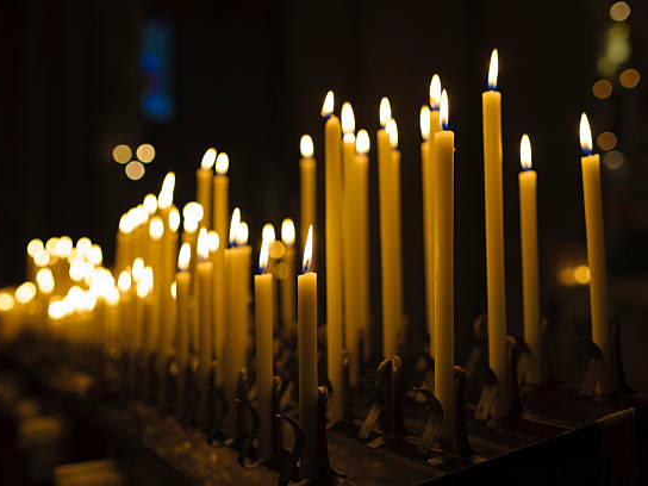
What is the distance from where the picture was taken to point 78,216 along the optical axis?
4.44 metres

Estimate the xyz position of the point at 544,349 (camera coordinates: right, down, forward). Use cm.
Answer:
(27, 13, 69)

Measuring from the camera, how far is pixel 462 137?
3.98ft

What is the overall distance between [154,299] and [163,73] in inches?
257

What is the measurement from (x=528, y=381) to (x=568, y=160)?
2.47 ft

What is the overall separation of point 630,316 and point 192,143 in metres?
5.78

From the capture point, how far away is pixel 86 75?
14.7ft

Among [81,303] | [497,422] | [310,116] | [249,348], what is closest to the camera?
[497,422]

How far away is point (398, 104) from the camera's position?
1392 mm

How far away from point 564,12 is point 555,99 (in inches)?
7.5

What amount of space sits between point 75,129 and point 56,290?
2.98 m

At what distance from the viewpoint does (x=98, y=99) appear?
14.1 ft

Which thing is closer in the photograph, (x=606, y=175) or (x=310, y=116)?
(x=310, y=116)

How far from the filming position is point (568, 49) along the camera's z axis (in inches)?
48.1

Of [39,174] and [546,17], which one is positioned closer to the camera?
[546,17]

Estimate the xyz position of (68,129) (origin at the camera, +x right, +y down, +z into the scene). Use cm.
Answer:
(-213, -95, 457)

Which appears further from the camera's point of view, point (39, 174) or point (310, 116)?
point (39, 174)

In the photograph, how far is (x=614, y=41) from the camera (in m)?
1.77

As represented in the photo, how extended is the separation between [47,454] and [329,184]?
1.00m

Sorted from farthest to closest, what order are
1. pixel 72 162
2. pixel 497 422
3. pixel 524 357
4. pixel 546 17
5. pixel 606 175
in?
1. pixel 72 162
2. pixel 606 175
3. pixel 546 17
4. pixel 524 357
5. pixel 497 422

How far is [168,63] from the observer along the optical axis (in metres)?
6.92

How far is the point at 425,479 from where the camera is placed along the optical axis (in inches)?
18.1

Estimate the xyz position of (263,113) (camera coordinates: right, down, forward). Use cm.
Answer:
(-67, -145, 619)
